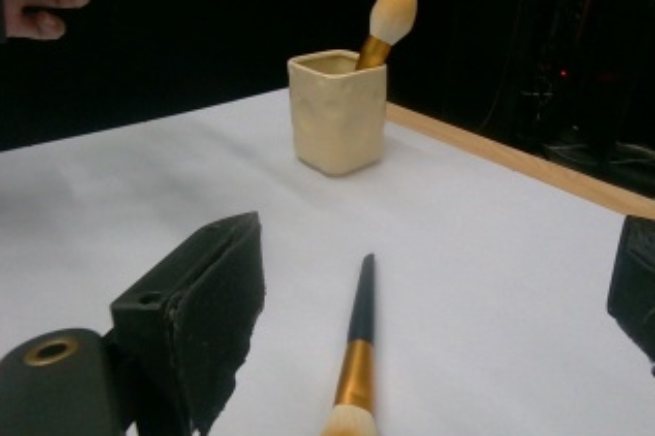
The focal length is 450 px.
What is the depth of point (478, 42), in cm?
141.5
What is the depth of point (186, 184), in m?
0.452
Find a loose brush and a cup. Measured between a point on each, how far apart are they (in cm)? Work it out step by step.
Loose brush: at (358, 352), depth ≈ 26.7 cm
Cup: at (337, 112), depth ≈ 43.1 cm
Offset across the image ≈ 18.4 cm
Depth offset = 43.1 - 26.7 = 16.4 cm
Total distance = √(offset across the image² + depth offset²) = √(18.4² + 16.4²) = 24.6 cm
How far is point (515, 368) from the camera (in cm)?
28.2
